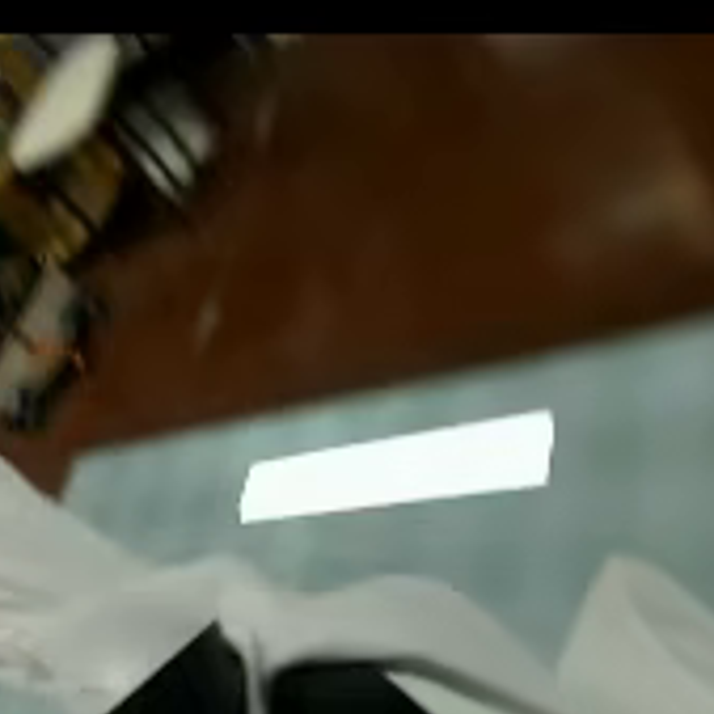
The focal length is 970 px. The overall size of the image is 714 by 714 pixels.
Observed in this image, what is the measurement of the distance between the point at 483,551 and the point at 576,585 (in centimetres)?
7.5

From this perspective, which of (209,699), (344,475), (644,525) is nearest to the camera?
(209,699)

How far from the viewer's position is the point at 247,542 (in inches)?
32.38

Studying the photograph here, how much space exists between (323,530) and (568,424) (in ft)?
0.70

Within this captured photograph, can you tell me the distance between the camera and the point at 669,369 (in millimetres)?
671

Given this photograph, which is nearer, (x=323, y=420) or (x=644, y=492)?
(x=644, y=492)

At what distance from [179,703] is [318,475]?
2.258ft

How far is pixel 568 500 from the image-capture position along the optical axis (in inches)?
26.02

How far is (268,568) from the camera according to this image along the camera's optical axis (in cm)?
79.0

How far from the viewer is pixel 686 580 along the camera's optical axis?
1.922 ft

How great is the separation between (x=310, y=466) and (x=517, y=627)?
263 millimetres

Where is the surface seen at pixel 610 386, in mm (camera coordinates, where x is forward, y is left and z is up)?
(693, -174, -21)

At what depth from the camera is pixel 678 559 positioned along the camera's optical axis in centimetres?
59.7

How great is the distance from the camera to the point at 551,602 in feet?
2.06

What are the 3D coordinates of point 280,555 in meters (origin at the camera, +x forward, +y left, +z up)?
(0.791, 0.062, -0.164)

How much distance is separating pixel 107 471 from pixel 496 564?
506mm

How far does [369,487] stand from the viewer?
780 mm

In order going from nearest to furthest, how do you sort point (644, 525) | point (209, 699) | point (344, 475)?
point (209, 699) < point (644, 525) < point (344, 475)

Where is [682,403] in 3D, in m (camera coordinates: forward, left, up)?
(0.652, -0.209, -0.031)

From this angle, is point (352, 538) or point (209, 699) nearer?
point (209, 699)

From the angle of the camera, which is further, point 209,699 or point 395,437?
point 395,437

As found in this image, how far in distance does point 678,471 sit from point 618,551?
2.47 inches

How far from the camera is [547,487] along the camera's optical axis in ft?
2.22
